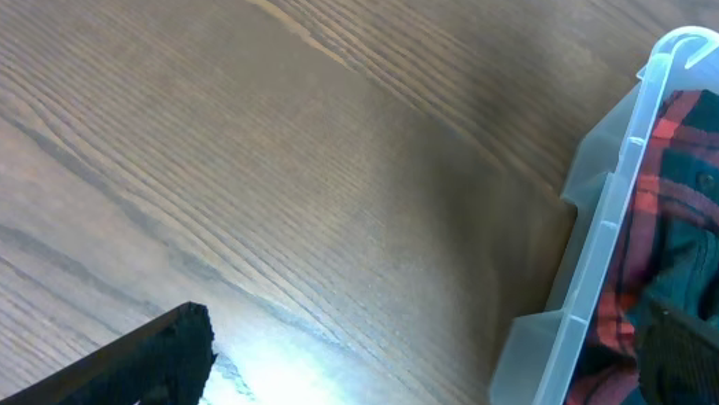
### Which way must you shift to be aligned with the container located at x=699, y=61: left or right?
Pretty sure it's right.

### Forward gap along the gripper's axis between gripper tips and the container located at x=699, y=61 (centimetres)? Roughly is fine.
21 cm more.

